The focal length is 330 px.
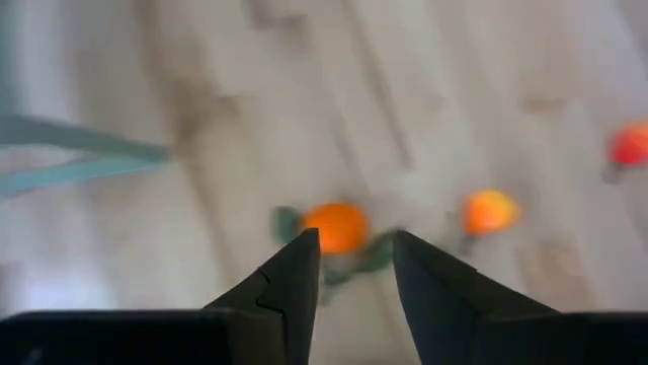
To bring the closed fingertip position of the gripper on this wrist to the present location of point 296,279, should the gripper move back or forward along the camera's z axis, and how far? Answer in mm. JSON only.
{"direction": "back", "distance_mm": 38}

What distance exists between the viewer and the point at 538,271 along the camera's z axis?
0.772ft

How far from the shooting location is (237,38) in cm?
27.7

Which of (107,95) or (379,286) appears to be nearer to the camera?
(379,286)

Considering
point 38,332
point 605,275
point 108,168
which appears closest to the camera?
point 38,332

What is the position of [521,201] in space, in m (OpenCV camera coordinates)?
(0.144, 0.012, 0.240)

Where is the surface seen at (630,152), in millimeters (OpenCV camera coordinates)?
(207, -22, 221)

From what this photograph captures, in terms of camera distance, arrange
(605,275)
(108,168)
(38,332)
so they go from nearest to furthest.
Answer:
1. (38,332)
2. (605,275)
3. (108,168)

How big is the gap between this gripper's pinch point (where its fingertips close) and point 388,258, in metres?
0.146

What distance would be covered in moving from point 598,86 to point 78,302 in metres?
0.451

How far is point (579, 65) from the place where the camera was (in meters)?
0.241

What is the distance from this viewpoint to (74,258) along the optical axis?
282 mm

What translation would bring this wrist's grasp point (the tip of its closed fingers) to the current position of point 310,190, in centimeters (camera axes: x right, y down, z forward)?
(-2.3, -1.5, 15.1)

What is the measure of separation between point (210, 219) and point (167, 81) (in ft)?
0.413

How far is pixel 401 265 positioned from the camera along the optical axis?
0.096 m

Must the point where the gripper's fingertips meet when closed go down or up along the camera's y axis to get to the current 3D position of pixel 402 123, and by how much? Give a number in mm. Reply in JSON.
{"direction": "up", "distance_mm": 67}

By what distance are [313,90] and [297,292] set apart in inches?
8.66

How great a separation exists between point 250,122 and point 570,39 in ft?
0.833

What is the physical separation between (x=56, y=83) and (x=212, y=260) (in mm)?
219

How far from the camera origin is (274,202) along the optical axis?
26.3 cm

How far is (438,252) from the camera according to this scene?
0.086 meters

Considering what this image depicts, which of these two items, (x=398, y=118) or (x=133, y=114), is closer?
(x=398, y=118)

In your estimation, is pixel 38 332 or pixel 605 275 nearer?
pixel 38 332

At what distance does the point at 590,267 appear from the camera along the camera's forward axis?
0.758ft

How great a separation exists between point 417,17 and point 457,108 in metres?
0.080

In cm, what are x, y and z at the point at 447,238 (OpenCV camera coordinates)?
(9.0, 4.0, 24.5)

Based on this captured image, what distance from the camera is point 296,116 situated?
266mm
